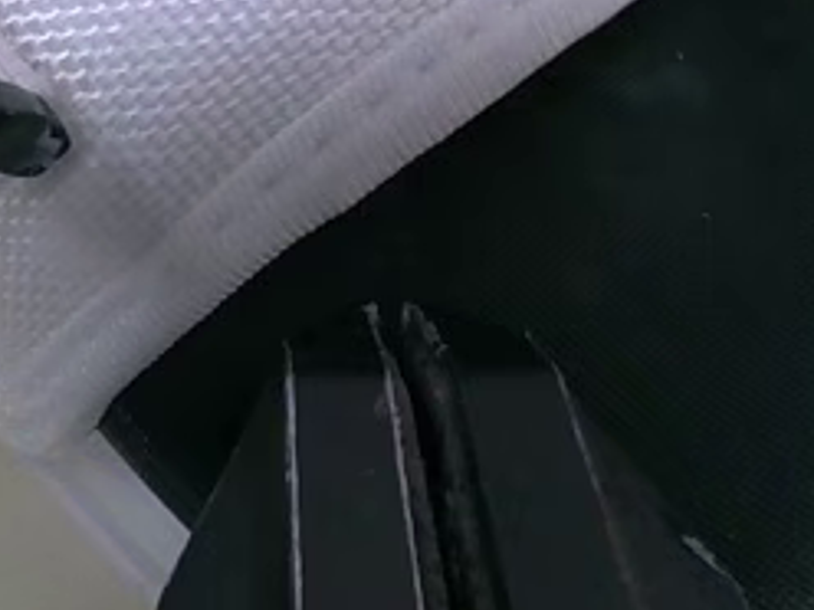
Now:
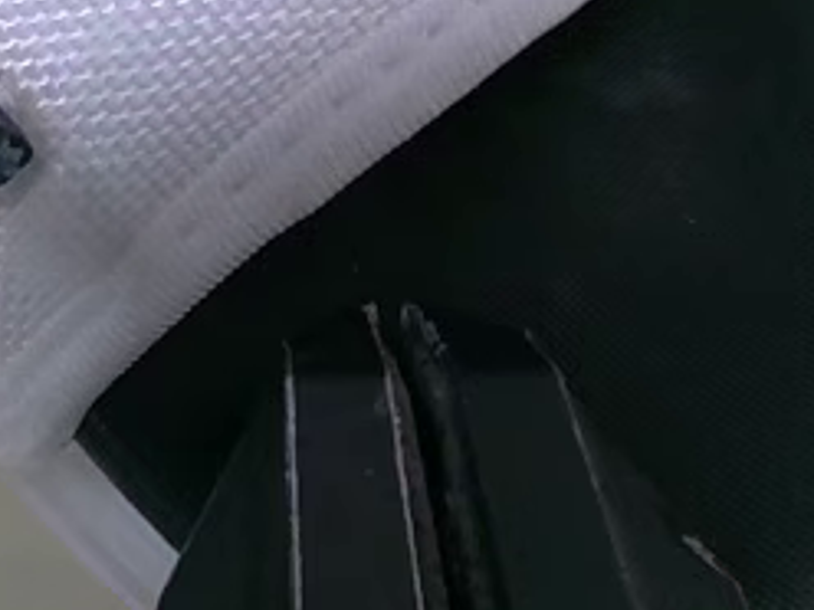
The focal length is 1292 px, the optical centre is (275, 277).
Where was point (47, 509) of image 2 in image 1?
[59, 502]
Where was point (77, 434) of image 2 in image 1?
[100, 425]
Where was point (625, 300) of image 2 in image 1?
[639, 297]
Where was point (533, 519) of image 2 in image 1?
on the gripper
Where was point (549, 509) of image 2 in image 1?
on the gripper
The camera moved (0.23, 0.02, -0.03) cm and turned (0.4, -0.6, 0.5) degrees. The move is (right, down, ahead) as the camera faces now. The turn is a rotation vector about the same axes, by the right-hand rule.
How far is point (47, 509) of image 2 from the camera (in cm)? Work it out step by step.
Same point in image 1: (59, 502)
Lens distortion: small
With the camera's turn undone = (59, 502) rotated by (-0.4, 0.6, -0.5) degrees = (75, 513)
Disparity in x = 75 − 47 = 28 px
Pixels from centre = 75 − 275 = -200 px
Depth = (focal length × move right − pixels from centre × move ahead) / disparity = (1292 × 0.23 − (-200) × (-0.03)) / 28 = (297.16 − 6) / 28 = 291.16 / 28 = 10.4 cm
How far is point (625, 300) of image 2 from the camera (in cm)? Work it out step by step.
Same point in image 1: (639, 297)
Lens distortion: small
With the camera's turn undone = (639, 297) rotated by (-0.4, 0.6, -0.5) degrees = (654, 303)
Disparity in x = 654 − 625 = 29 px
Pixels from centre = 654 − 275 = 379 px
Depth = (focal length × move right − pixels from centre × move ahead) / disparity = (1292 × 0.23 − 379 × (-0.03)) / 29 = (297.16 − (-11.37)) / 29 = 308.53 / 29 = 10.6 cm
